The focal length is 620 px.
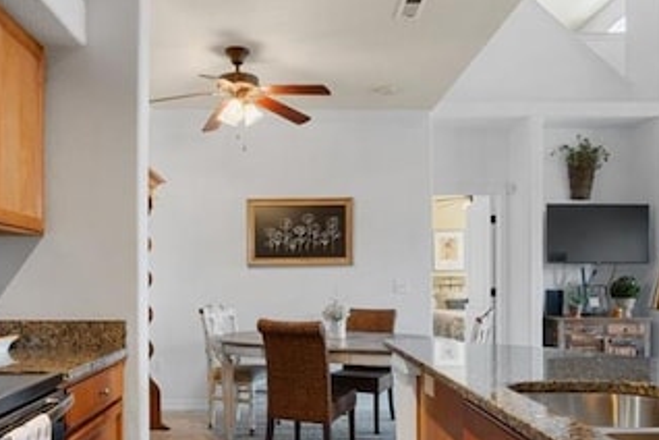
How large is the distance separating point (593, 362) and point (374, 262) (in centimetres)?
373

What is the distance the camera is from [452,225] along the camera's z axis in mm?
9217

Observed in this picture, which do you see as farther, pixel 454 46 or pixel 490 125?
pixel 490 125

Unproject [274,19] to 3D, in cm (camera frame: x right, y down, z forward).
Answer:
(-32, -112, 370)

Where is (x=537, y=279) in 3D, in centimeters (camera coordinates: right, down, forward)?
(197, 59, 606)

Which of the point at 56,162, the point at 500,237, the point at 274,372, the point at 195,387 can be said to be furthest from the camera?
the point at 500,237

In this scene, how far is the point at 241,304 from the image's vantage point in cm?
562

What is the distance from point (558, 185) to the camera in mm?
6377

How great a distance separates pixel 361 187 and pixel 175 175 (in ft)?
5.61

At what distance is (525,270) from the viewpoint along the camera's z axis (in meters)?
6.18

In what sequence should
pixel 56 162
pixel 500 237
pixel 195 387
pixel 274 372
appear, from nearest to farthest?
pixel 56 162
pixel 274 372
pixel 195 387
pixel 500 237

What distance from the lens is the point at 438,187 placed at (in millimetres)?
6603

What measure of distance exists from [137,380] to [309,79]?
9.89ft

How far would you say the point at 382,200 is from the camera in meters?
5.79

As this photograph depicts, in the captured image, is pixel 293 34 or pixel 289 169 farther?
pixel 289 169

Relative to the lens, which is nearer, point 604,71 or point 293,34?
point 293,34

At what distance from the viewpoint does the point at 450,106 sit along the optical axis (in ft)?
20.0

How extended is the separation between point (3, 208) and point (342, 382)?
258 cm

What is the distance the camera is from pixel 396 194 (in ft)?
19.0

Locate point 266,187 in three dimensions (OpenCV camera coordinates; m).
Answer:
(-0.59, -0.28, 5.76)

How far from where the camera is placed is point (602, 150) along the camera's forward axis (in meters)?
6.42

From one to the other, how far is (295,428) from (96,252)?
243 cm

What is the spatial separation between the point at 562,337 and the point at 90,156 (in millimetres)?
4697
